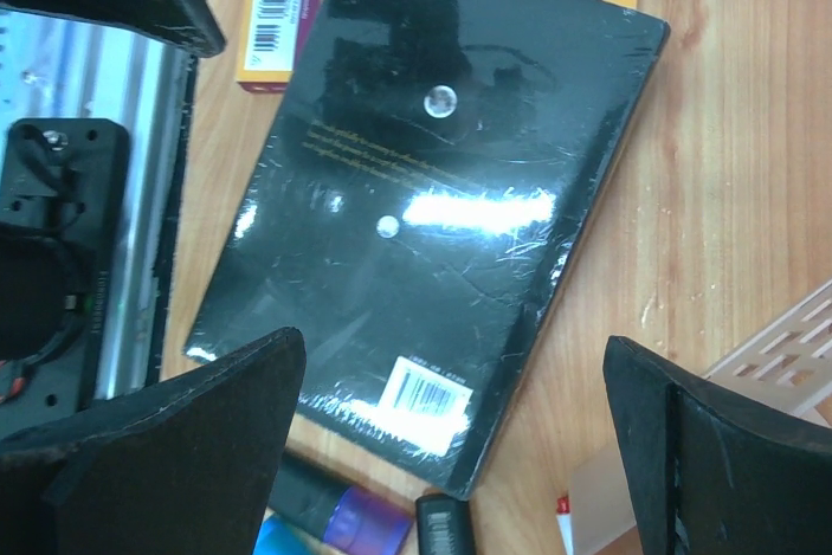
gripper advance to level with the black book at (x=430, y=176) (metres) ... 0.09
